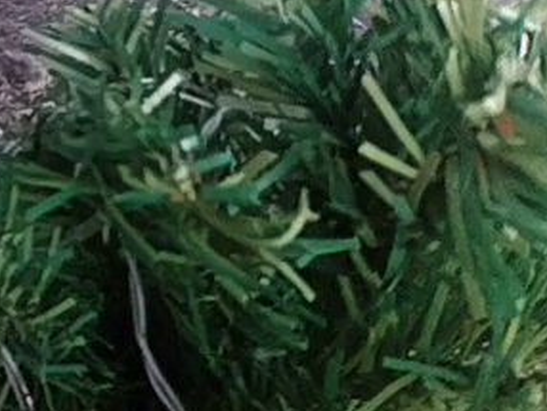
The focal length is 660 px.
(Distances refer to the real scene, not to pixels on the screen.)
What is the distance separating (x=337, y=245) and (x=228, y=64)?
0.122 feet

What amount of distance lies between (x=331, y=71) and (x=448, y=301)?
4.1 cm

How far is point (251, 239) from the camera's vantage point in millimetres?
98

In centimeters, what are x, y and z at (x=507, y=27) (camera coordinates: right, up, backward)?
(3.6, 2.6, -9.2)

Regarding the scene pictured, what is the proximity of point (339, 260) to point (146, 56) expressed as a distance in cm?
5.3

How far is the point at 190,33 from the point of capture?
12.5 cm

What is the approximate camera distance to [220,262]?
10.1cm

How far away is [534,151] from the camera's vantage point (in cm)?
8.5

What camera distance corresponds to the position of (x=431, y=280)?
99mm

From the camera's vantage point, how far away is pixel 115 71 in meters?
0.12

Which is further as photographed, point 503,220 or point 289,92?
point 289,92

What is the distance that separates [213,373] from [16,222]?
46 millimetres

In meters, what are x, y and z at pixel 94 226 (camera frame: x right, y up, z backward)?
(-0.032, -0.004, -0.115)

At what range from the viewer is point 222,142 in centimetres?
11.1

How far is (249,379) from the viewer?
112mm

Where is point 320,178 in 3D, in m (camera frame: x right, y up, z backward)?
(0.008, 0.004, -0.106)

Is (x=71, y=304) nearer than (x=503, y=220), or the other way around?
(x=503, y=220)

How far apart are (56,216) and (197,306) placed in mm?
31

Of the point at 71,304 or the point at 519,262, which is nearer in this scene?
the point at 519,262

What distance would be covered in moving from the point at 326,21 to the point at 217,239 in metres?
0.04

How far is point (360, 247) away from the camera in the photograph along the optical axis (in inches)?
4.15
